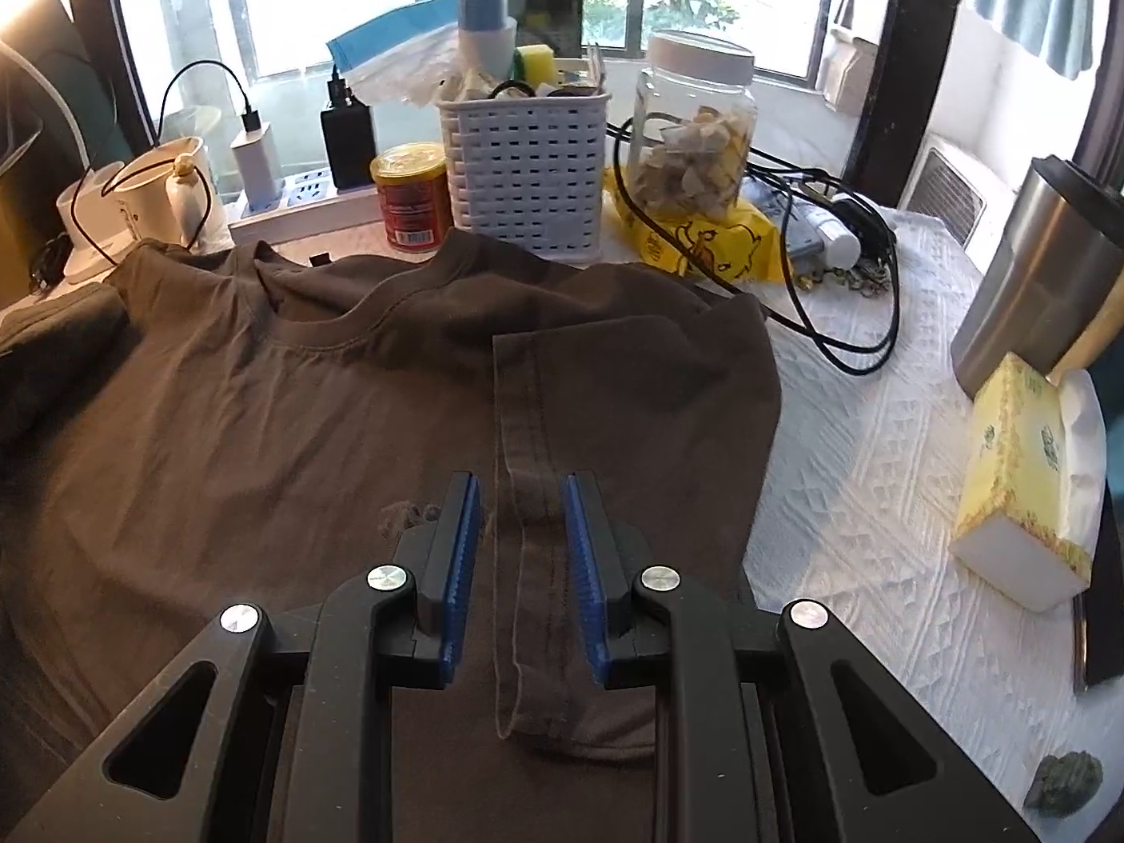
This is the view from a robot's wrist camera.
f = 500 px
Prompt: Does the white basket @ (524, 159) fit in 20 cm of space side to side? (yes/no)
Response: Yes.

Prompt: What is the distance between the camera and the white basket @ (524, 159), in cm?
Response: 26.6

